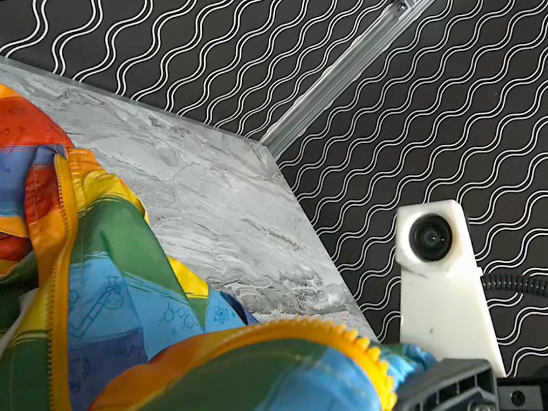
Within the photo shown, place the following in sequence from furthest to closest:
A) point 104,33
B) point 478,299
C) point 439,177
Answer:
point 439,177 → point 104,33 → point 478,299

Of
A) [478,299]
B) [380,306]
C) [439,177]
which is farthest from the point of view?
[380,306]

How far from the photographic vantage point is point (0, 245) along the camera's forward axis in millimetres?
354

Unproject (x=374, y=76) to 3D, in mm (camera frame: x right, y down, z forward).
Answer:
(196, -232, 800)

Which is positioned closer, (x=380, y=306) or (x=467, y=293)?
(x=467, y=293)

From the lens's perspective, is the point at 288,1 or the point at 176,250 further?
the point at 288,1

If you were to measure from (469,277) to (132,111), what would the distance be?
21.19 inches

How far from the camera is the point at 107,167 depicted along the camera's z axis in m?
0.539

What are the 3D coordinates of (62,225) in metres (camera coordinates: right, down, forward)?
(-0.136, 0.011, 0.342)

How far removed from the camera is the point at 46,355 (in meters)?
0.309

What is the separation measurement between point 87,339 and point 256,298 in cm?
27.3

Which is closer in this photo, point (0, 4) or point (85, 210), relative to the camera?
point (85, 210)

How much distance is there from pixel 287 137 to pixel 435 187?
1.055 ft

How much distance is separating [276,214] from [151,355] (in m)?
0.431

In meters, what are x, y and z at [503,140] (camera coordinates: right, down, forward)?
(0.372, -0.100, 0.630)

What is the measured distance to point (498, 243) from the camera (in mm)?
623

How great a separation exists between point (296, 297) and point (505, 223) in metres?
0.341

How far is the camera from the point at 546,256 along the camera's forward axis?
0.574m

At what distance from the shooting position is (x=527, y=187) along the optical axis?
0.600m

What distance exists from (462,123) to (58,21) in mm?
572

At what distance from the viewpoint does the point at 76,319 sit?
0.316 m

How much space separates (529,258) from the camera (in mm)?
590

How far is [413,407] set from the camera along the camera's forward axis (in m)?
0.123
